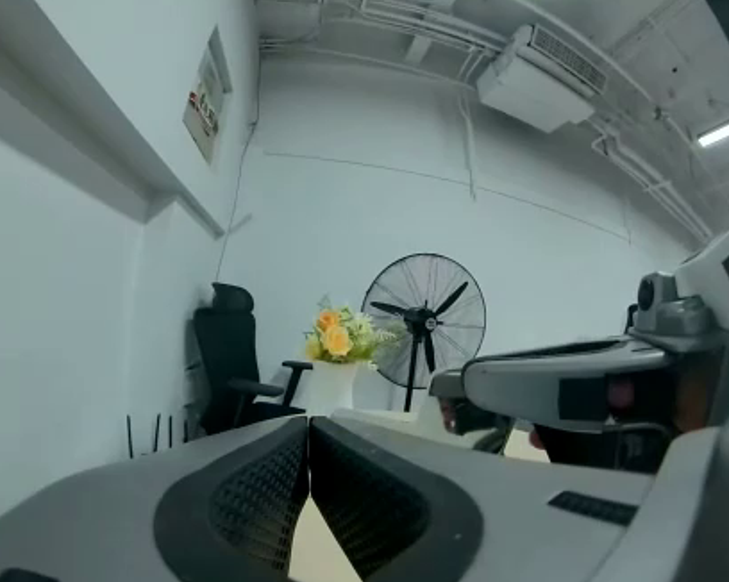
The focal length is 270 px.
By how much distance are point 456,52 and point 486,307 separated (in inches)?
91.95

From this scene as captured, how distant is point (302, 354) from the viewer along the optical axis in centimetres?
173.8

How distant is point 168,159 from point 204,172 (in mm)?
362

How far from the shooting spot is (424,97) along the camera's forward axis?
2148 mm

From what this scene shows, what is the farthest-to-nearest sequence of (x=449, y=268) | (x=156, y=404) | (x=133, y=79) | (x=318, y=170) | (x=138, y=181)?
1. (x=318, y=170)
2. (x=449, y=268)
3. (x=156, y=404)
4. (x=138, y=181)
5. (x=133, y=79)

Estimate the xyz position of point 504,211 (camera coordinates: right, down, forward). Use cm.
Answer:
(126.2, -68.9, 230.5)

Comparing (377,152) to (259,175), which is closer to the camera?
(259,175)

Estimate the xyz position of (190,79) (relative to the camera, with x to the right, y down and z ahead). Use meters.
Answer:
(-0.592, -0.784, 0.687)

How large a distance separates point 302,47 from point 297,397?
2.682 meters

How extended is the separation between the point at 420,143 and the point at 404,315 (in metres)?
1.464

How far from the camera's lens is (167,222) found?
2.825ft

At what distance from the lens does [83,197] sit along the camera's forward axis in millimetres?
462

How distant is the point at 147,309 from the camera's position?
824 millimetres

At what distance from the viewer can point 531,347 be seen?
90.68 inches

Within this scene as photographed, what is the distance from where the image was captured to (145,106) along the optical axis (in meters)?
0.479

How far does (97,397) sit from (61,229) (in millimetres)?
561

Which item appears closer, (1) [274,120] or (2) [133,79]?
(2) [133,79]

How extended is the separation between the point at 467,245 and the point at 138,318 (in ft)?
7.265

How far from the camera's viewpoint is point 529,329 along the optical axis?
2.302 meters

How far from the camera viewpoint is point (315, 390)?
438 millimetres

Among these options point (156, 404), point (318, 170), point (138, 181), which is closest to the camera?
point (138, 181)

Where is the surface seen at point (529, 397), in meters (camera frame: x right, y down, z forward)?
(0.074, 0.046, 0.110)
